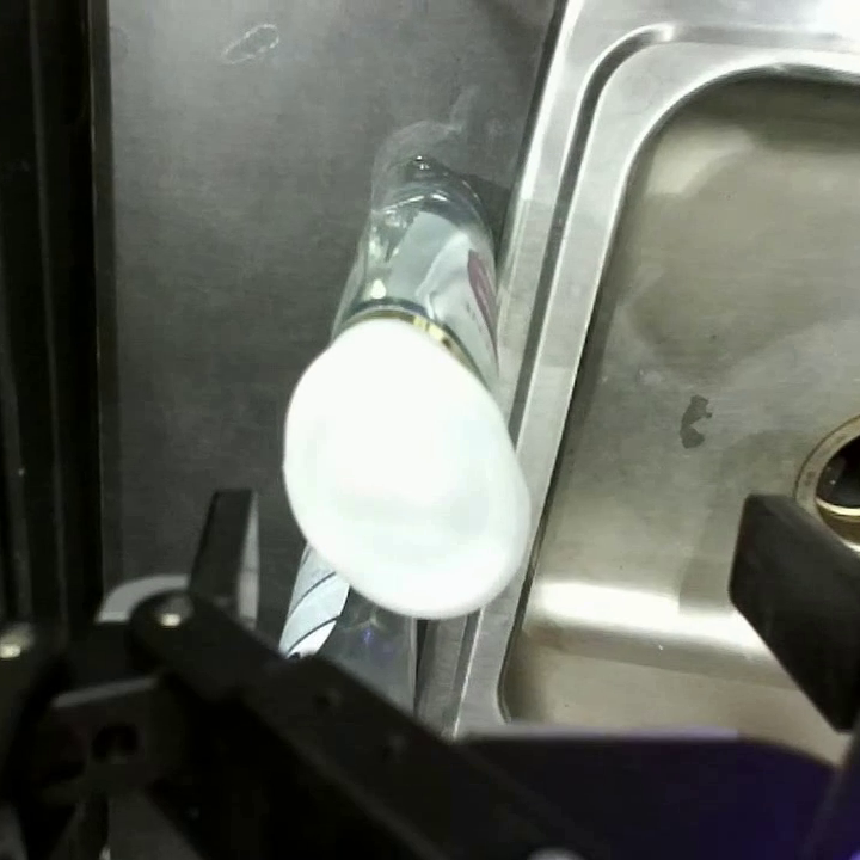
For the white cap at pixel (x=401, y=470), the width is 0.064 m.
